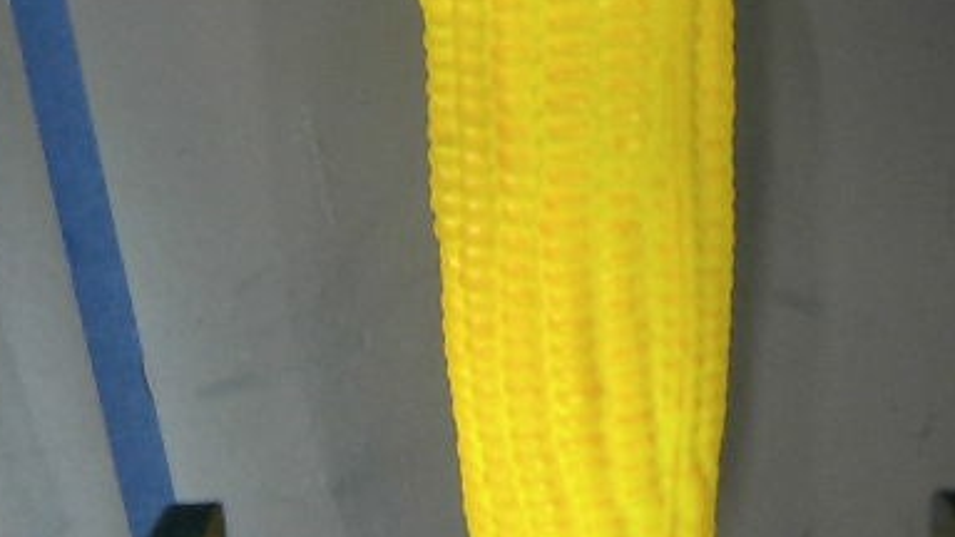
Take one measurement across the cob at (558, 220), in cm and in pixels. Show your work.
Real size ≈ 4.8 cm
Endpoints: (433, 225), (734, 215)
Apparent size = √((734 - 433)² + (225 - 215)²) = 301 px
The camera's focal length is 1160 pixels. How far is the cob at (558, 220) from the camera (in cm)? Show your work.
Depth = focal length × real size / apparent size = 1160 × 4.8 / 301 = 18.5 cm
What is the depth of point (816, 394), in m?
0.223
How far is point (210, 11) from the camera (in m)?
0.208
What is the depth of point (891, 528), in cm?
22.7
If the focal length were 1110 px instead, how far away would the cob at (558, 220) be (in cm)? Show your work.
Depth = focal length × real size / apparent size = 1110 × 4.8 / 301 = 17.7 cm
